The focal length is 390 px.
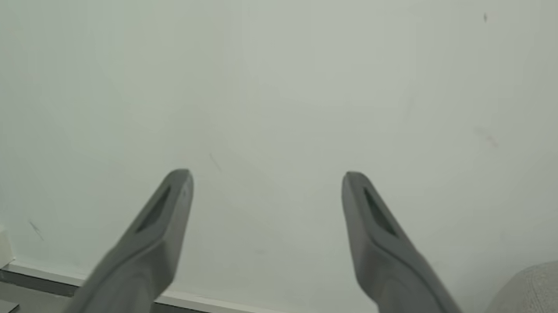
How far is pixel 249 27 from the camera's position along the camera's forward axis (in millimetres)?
573

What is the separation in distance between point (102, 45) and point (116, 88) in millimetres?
76

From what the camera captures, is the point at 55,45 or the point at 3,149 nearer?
the point at 55,45

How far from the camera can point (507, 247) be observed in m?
0.576

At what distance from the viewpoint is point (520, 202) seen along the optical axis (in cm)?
54.9

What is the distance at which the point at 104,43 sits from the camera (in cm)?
65.0

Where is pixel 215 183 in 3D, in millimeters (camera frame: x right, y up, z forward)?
(-117, -48, 680)

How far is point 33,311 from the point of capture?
2.780 feet

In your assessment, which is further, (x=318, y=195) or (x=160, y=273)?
(x=318, y=195)

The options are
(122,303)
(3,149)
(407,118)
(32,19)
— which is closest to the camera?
(122,303)

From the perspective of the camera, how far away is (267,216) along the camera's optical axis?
2.209 ft

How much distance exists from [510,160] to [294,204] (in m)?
0.330

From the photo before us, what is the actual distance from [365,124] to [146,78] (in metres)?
0.375

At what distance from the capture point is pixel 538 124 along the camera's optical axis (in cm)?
50.8

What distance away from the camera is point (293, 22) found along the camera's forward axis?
55.3 centimetres

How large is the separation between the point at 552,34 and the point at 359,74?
9.54 inches

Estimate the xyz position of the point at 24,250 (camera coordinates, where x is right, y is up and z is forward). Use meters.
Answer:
(-0.615, -0.226, 0.892)

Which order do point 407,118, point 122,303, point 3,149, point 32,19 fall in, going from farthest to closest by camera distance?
point 3,149
point 32,19
point 407,118
point 122,303

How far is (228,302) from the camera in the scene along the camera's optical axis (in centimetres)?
76.6

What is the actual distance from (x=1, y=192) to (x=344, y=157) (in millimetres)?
782

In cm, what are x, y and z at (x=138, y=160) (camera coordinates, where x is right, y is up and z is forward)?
(-26.6, -0.7, 71.0)

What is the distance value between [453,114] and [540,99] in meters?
0.108

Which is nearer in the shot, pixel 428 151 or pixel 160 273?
pixel 160 273
